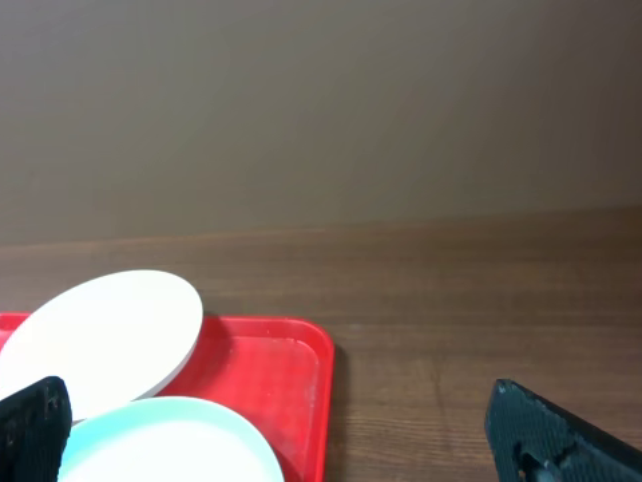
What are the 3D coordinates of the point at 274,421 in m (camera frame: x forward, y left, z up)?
(0.316, 0.034, -0.132)

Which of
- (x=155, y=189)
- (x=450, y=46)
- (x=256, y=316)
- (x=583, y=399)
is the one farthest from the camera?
(x=155, y=189)

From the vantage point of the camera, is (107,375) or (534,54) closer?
(107,375)

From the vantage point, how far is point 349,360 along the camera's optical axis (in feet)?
1.222

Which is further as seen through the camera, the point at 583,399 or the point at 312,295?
the point at 312,295

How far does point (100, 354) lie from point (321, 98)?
384mm

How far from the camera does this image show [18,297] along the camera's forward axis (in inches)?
19.84

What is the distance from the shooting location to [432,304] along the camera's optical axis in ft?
1.432

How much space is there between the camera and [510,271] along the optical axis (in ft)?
1.581

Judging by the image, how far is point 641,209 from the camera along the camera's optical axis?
58.7 centimetres

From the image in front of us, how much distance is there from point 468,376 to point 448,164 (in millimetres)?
311

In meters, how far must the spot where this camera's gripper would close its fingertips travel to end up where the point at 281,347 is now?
0.301

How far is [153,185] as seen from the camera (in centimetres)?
60.4

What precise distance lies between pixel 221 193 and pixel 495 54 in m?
0.382

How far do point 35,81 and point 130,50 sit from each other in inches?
5.72

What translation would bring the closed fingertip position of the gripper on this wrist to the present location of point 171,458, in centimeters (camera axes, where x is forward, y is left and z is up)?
(19.3, 9.3, -11.5)

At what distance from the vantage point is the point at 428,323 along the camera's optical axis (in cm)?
41.1

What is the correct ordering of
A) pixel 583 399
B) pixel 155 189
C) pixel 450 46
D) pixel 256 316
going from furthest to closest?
pixel 155 189, pixel 450 46, pixel 256 316, pixel 583 399

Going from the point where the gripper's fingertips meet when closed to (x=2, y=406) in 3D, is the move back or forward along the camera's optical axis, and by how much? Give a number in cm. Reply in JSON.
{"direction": "back", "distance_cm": 2.4}

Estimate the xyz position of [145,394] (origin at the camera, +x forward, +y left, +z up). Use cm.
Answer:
(31.4, 13.2, -11.5)

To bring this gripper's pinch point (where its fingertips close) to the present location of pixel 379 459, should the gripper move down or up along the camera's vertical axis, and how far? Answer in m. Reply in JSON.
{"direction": "down", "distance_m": 0.109}

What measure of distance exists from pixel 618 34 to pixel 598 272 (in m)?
0.263

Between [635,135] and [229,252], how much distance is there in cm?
51.8

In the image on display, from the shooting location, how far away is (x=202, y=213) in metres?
0.622

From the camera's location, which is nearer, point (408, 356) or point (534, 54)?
point (408, 356)

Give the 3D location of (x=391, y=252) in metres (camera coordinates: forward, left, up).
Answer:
(0.539, -0.083, -0.014)

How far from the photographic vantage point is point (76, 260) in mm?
586
